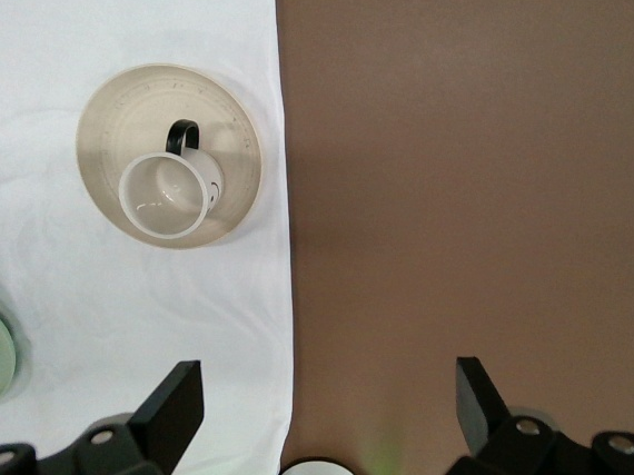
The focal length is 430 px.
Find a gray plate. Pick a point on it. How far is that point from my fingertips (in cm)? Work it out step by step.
Where the fingertips would meet: pixel (330, 366), depth ≈ 16.4 cm
Gray plate: pixel (120, 126), depth ≈ 52.9 cm
Ahead = object depth − fingertip depth = 52.9 − 16.4 = 36.5 cm
Right of the fingertips ≈ -28.4 cm
Down from the fingertips ≈ -16.3 cm
Distance = √(ahead² + right² + down²) = √(36.5² + (-28.4)² + (-16.3)²) = 49.0 cm
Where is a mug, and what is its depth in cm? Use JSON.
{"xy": [167, 200], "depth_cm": 55.3}
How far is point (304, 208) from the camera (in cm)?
56.2
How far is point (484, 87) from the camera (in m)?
0.52
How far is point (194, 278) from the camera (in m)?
0.58
